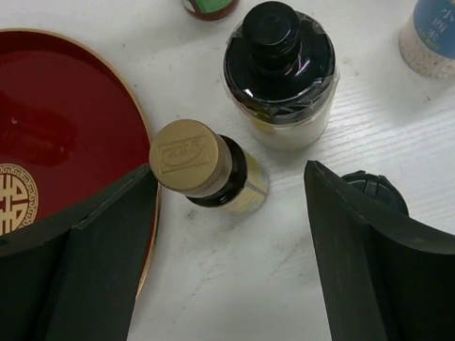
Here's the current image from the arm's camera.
(1) Please report the left/right offset of the tan-capped dark sauce bottle at pixel x=197, y=162 from the gripper. Use a full sentence.
Solution: In the left-right direction, the tan-capped dark sauce bottle at pixel x=197, y=162 is displaced from the claw by 0.012 metres left.
(2) Which way should the end effector shift to line up with the red tray at pixel x=66, y=133, left or right? Use a full sentence.
Solution: The red tray at pixel x=66, y=133 lies to the gripper's left.
(3) Depth estimate for the red tray at pixel x=66, y=133, please. Use a full sentence.
Solution: From the viewpoint of this photo, the red tray at pixel x=66, y=133 is 0.314 metres away.
(4) What's the z-distance of the tan-capped dark sauce bottle at pixel x=197, y=162 from the camera? Use a full sentence.
Solution: The z-distance from the camera to the tan-capped dark sauce bottle at pixel x=197, y=162 is 0.139 metres.
